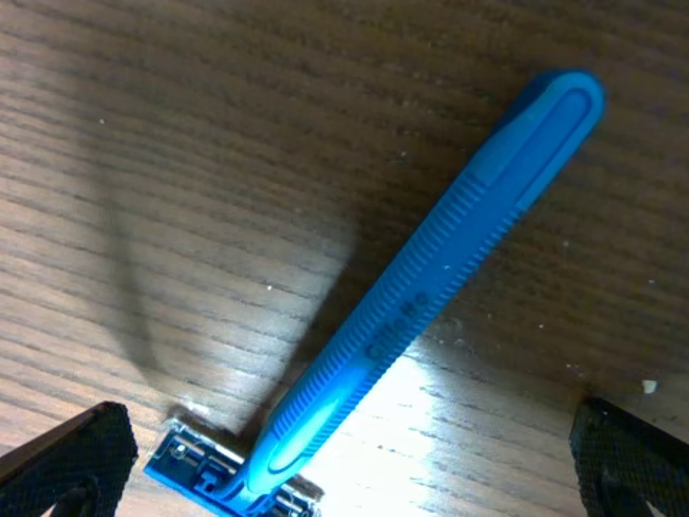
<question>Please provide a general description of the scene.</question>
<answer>A blue razor lies diagonally on a brown surface with a wood-grain pattern, its head toward the bottom of the image. Small pale specks are scattered over the surface, and dark, textured gripper fingertips are visible at the lower left and lower right edges.</answer>
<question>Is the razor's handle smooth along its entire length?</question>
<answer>No, the razor's handle has ridges along much of its length.</answer>
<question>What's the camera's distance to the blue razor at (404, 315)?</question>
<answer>79mm</answer>
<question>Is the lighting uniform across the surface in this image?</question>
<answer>No, a bright reflection appears near the bottom centre, while other areas, such as the upper right, are considerably darker.</answer>
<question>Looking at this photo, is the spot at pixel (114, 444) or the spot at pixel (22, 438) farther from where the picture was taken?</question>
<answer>the spot at pixel (22, 438)</answer>
